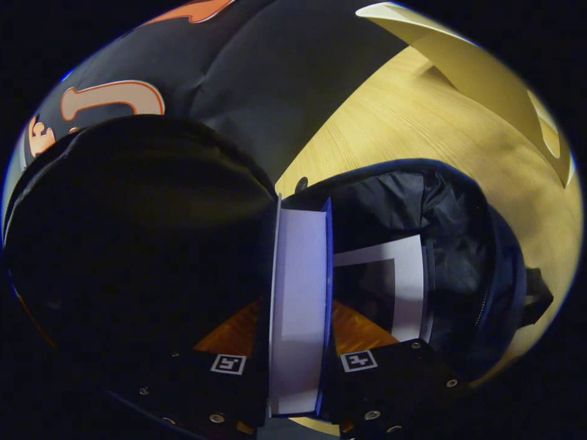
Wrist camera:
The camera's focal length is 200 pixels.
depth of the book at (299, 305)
11.0 centimetres or so.
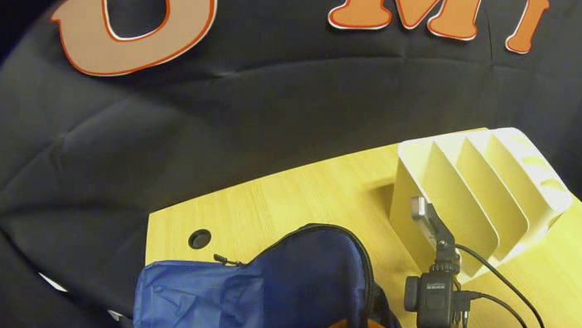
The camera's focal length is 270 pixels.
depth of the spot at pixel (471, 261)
35.9 centimetres or so.
